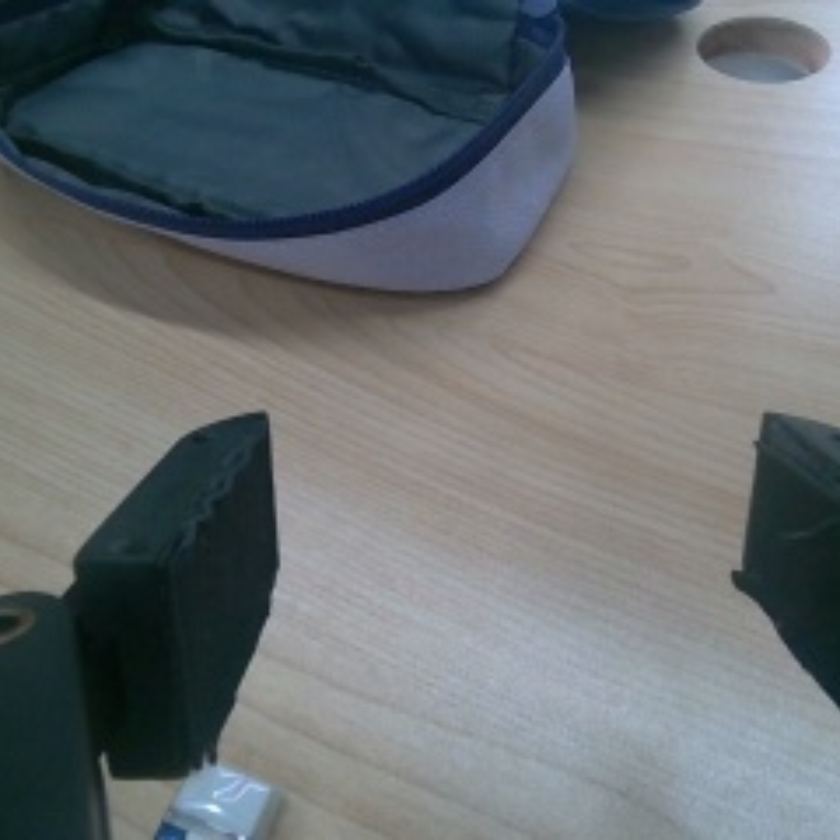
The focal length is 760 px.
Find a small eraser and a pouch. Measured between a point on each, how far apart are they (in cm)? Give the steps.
Small eraser: pixel (222, 806), depth ≈ 14.2 cm
Pouch: pixel (330, 138), depth ≈ 27.2 cm
Difference across the image ≈ 17.3 cm
Depth difference = 27.2 − 14.2 = 13.0 cm
Straight-line distance = √(difference across the image² + depth difference²) = √(17.3² + 13.0²) = 21.6 cm
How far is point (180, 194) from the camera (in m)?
0.244
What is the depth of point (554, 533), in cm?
18.1
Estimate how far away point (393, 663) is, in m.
0.166
